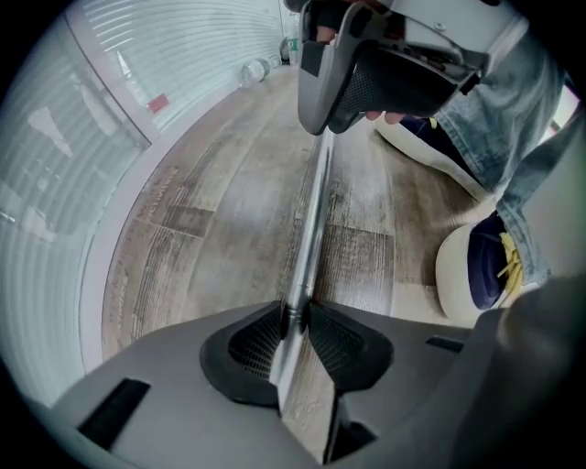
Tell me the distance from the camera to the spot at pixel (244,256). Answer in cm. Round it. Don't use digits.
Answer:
Twelve centimetres
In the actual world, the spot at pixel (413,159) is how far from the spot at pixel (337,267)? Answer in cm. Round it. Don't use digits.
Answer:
Twenty-one centimetres
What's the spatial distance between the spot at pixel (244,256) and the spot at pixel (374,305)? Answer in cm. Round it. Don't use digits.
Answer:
Twelve centimetres
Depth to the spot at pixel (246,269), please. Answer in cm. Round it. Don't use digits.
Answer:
Twelve centimetres
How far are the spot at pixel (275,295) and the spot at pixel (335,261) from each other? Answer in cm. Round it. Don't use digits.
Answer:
Six centimetres
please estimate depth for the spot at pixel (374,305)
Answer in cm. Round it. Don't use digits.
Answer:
Ten centimetres
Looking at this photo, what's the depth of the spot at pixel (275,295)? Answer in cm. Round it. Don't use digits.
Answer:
Eleven centimetres
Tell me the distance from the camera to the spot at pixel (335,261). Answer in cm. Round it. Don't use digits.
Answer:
Twelve centimetres
